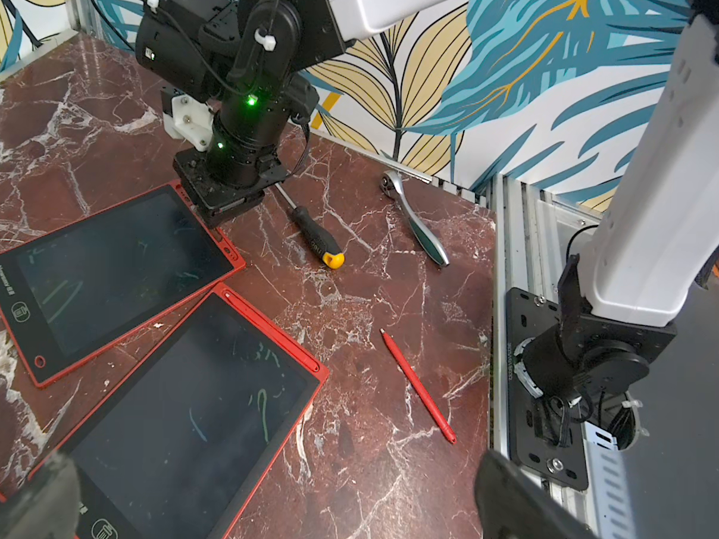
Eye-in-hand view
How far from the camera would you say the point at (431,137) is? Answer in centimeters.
66.2 cm
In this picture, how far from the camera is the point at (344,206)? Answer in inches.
21.3 in
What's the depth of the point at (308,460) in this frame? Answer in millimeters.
359 mm
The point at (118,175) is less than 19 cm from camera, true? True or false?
false
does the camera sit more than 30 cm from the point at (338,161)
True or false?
true
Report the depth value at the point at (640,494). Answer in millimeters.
463 mm
